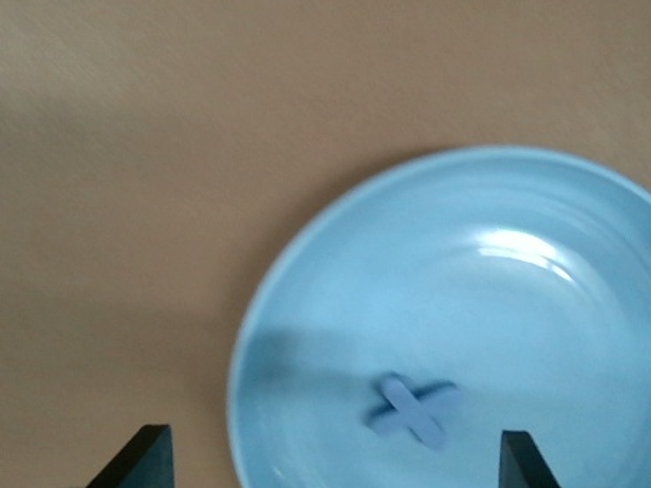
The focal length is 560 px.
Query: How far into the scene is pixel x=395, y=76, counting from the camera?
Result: 8.3 inches from the camera.
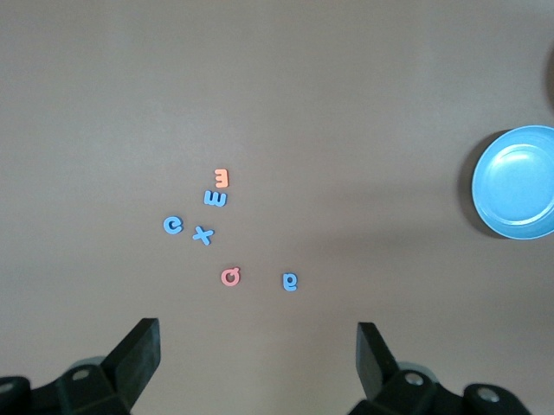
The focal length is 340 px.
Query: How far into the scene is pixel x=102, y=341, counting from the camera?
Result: 25.0 inches from the camera.
